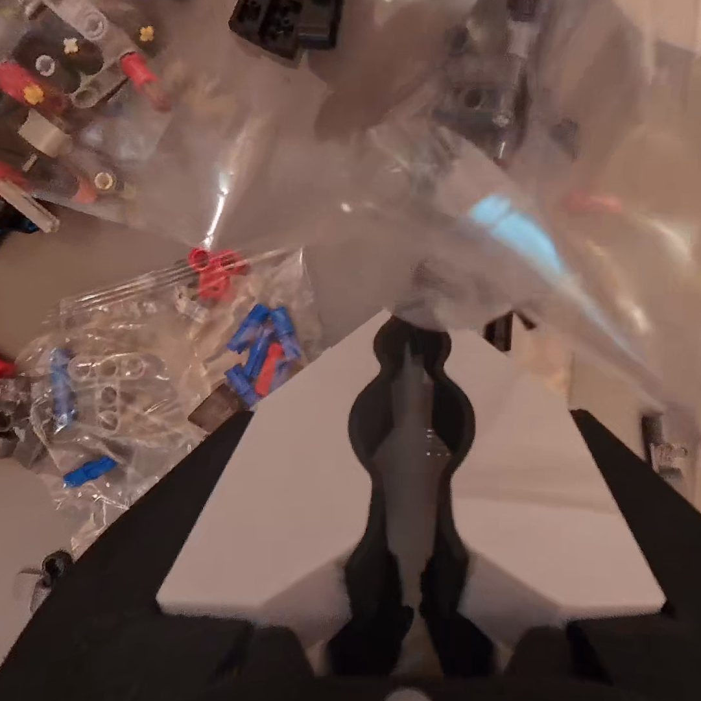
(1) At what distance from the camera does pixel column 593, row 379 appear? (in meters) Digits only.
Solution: 0.145
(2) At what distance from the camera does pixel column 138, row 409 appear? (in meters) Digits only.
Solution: 0.165
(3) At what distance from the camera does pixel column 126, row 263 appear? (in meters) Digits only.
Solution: 0.170
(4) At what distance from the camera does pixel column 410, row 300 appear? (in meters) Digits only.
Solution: 0.153
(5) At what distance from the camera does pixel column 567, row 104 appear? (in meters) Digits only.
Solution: 0.141
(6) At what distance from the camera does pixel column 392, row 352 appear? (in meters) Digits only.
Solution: 0.116
